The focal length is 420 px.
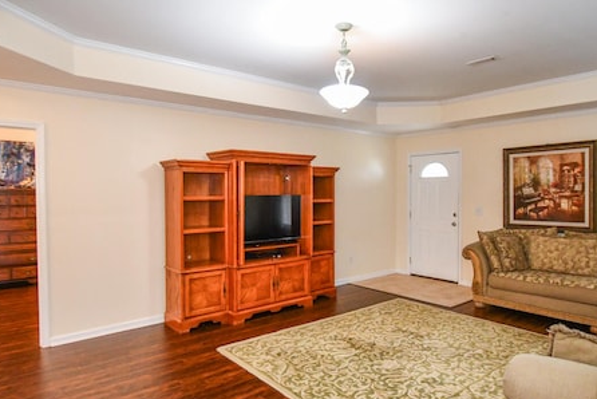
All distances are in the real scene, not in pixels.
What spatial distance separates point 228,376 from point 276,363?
1.39 ft

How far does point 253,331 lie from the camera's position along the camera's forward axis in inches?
178

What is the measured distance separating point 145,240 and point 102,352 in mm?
1226

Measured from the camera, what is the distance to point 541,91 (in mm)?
4770

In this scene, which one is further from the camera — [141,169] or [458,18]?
[141,169]

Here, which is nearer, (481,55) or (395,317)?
(481,55)

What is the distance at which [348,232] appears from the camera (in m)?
6.66

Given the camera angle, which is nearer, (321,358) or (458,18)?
(458,18)

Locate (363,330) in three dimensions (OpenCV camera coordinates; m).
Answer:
(0.69, 1.37, 4.40)

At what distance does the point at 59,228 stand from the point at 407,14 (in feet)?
12.4

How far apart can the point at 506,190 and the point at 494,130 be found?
0.91 meters

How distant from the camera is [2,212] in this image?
6964 millimetres

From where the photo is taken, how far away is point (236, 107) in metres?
5.11

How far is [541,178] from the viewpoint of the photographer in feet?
17.3

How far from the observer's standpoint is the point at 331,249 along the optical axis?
5897mm

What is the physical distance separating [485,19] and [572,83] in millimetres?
2228

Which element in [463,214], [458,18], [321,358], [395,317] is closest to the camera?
[458,18]

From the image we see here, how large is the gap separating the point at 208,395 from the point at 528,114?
15.9 ft

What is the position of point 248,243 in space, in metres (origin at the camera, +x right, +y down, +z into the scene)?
(-0.58, 0.51, 5.12)

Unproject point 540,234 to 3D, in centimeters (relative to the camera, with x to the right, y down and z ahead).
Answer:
(307, 45, 505)

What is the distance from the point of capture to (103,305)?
182 inches

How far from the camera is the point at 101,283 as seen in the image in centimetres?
462

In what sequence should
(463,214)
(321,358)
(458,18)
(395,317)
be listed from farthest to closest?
1. (463,214)
2. (395,317)
3. (321,358)
4. (458,18)
